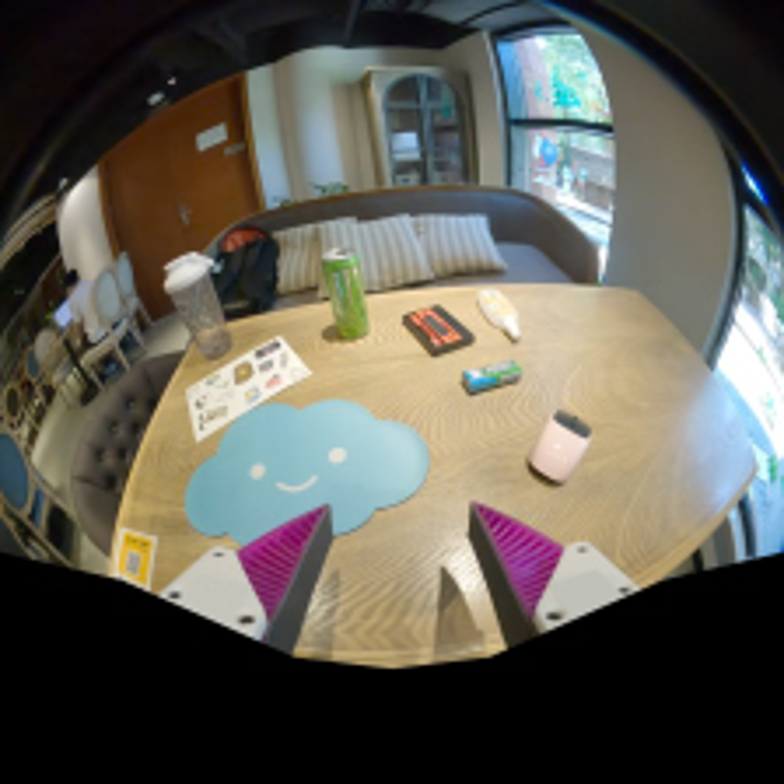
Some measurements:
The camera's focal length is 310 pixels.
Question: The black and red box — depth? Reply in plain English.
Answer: Around 494 mm.

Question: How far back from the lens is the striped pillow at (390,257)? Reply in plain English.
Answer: Its depth is about 1153 mm.

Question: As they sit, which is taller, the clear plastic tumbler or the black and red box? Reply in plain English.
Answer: It's the clear plastic tumbler.

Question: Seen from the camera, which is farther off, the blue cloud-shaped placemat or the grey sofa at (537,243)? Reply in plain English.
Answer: The grey sofa is further away.

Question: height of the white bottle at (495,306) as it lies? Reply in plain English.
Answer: It's 21 mm tall.

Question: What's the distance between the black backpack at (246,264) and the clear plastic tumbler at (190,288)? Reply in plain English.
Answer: Approximately 933 mm.

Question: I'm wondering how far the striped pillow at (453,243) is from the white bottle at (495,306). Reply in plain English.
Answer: Close to 795 mm.

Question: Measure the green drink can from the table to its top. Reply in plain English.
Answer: Its top is 146 mm up.

